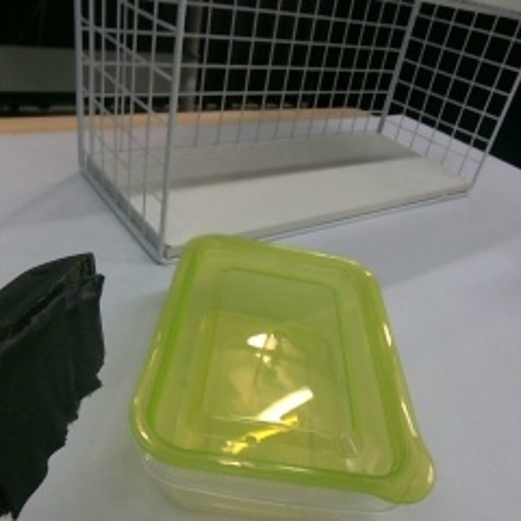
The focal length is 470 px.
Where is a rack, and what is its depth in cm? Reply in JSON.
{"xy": [289, 120], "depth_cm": 62.5}
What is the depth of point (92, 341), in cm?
8.7
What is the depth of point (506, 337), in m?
0.335
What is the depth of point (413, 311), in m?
0.341
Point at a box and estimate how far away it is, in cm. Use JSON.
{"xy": [278, 376], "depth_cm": 25.9}
